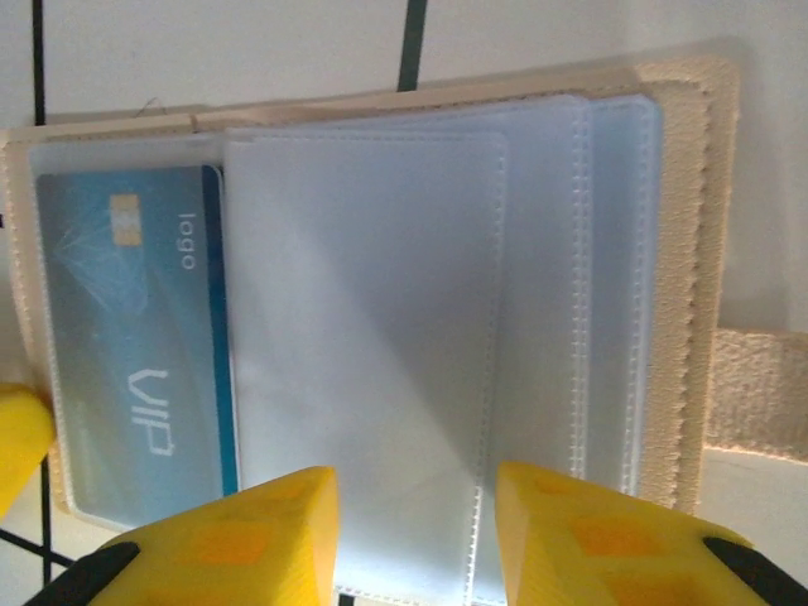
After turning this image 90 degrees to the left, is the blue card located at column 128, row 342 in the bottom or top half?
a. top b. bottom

b.

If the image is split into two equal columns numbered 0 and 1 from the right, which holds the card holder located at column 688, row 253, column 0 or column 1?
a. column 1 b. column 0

b.

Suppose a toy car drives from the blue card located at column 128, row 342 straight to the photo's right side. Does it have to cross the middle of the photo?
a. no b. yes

b.

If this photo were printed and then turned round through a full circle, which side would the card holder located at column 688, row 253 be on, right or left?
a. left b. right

b.

